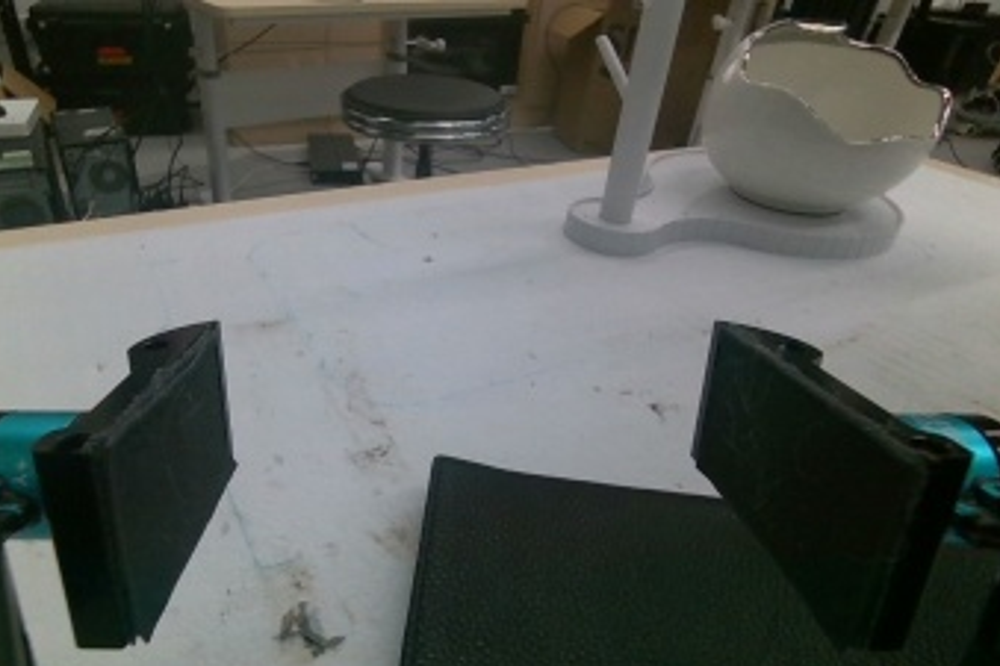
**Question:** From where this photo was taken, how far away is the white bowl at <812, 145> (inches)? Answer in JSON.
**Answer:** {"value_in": 14.7}

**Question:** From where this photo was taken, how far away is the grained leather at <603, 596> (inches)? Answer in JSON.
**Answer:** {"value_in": 6.8}

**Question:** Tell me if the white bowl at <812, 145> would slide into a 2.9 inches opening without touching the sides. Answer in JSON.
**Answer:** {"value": false}

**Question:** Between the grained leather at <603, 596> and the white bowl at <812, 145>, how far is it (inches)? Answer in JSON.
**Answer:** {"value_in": 13.1}

